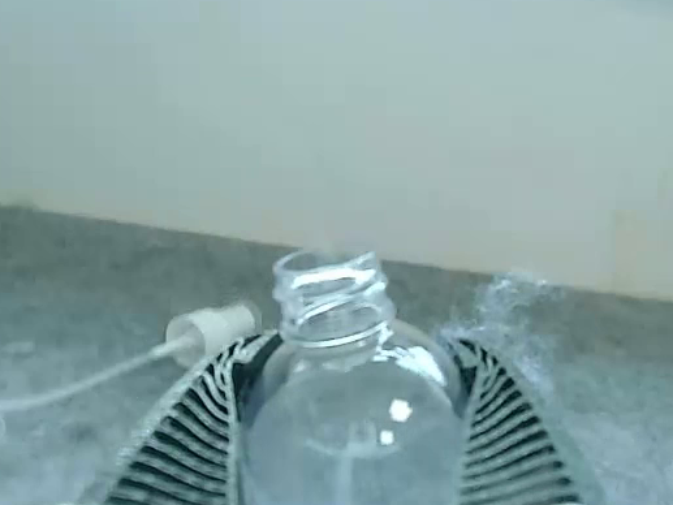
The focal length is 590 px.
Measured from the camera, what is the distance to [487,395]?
4.11 inches

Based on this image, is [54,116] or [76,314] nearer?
[76,314]

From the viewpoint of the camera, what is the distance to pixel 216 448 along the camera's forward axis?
94mm

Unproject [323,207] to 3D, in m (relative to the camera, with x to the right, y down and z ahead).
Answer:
(-0.009, -0.031, 0.402)

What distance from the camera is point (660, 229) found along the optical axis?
0.393 m

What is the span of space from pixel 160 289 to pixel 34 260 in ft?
0.242

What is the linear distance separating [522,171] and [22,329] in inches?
11.76

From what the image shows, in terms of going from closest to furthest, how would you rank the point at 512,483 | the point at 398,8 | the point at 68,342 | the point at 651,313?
the point at 512,483
the point at 68,342
the point at 398,8
the point at 651,313

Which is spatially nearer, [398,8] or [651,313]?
[398,8]

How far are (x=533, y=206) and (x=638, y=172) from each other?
0.073 m

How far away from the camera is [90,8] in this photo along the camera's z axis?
0.365 m

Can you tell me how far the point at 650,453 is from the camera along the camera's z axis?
24.6 centimetres

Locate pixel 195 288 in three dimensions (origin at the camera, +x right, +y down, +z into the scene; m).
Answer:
(-0.077, 0.020, 0.331)

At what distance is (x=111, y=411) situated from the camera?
22.6 cm

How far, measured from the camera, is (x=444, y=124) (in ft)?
1.236

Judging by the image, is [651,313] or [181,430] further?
[651,313]

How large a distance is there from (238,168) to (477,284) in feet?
0.584

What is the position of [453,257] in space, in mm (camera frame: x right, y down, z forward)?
(83, 3, 409)

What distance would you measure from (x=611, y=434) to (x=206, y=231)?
0.279 m

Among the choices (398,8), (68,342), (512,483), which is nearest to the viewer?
(512,483)

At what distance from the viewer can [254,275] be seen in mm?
358

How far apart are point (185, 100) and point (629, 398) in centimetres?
31.0

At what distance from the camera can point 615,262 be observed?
1.323 ft
